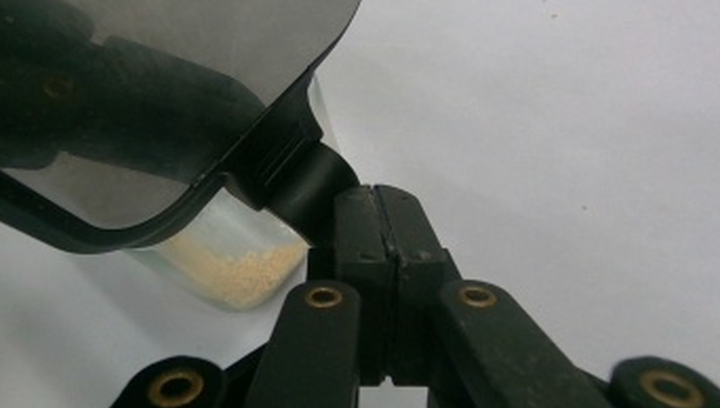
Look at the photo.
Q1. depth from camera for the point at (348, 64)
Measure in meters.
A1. About 0.211 m

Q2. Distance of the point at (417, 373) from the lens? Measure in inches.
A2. About 3.0 in

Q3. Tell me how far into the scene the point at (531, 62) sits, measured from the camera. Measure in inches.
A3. About 7.6 in

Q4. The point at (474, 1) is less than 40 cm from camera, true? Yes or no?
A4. Yes

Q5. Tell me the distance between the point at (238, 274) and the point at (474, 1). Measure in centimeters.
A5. About 16.3 cm

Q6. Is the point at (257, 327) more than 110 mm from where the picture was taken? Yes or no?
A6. Yes

